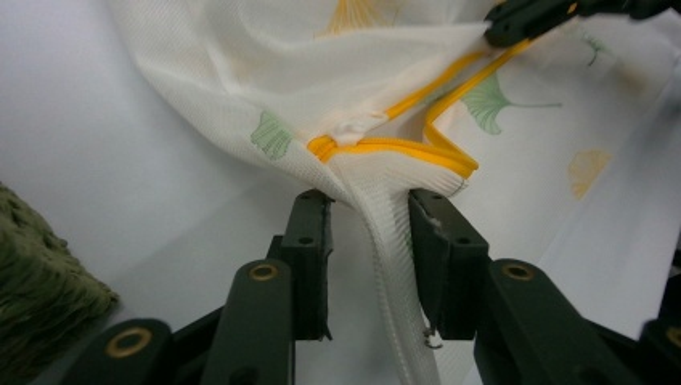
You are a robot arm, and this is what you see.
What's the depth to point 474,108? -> Somewhere near 0.199 m.
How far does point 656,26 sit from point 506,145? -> I get 0.252 m.
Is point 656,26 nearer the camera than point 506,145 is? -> No.
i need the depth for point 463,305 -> Maybe 0.075 m.
